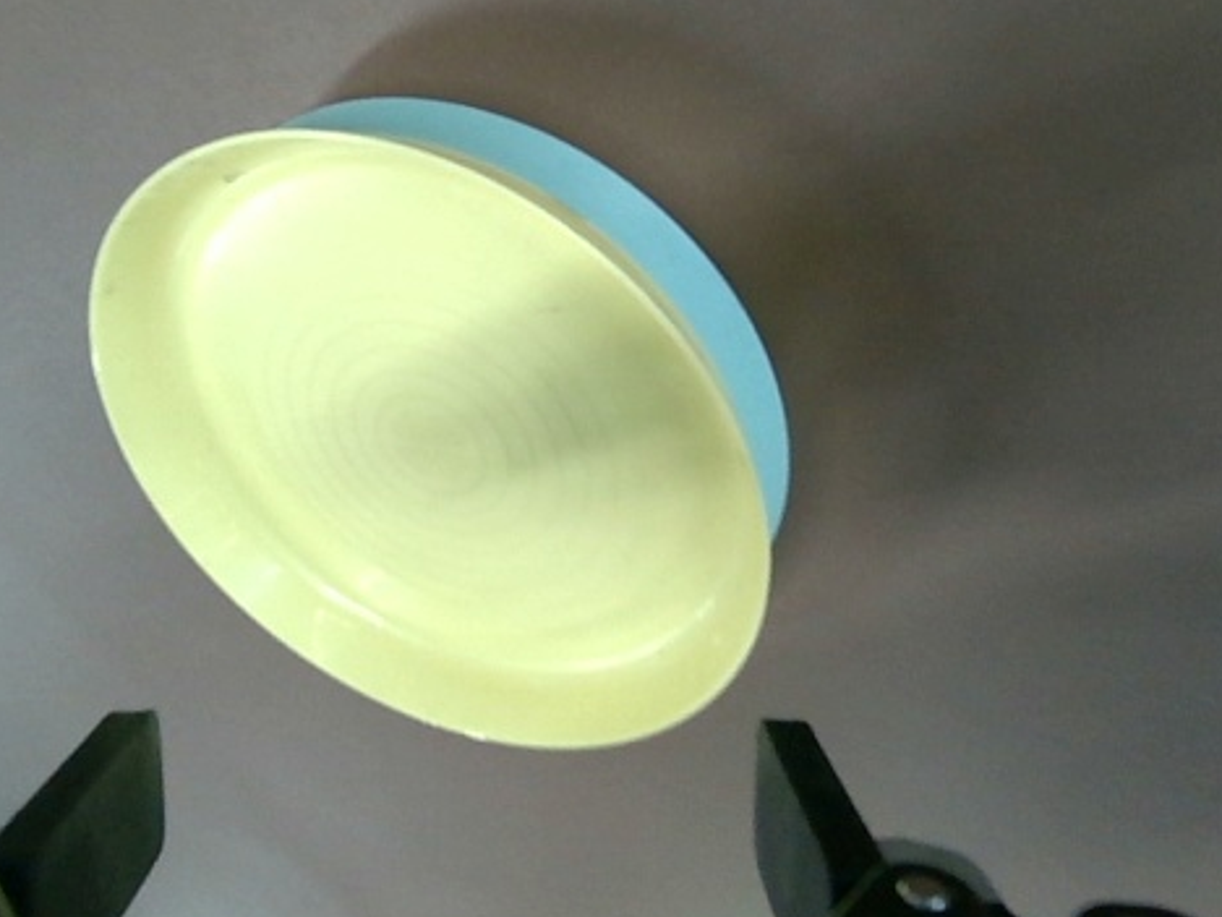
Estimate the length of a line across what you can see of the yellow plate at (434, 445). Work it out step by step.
Physical size ≈ 16.7 cm
Edge pixels: (113, 220), (750, 645)
Size in the image = √((750 - 113)² + (645 - 220)²) = 766 px
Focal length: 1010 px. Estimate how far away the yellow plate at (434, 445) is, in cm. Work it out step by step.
Depth = focal length · physical size / size in the image = 1010 · 16.7 / 766 = 22.0 cm
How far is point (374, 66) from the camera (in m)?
0.238
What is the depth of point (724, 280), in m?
0.225
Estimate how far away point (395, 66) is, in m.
0.235
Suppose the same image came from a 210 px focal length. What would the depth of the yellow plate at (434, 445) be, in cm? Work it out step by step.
Depth = focal length · physical size / size in the image = 210 · 16.7 / 766 = 4.6 cm
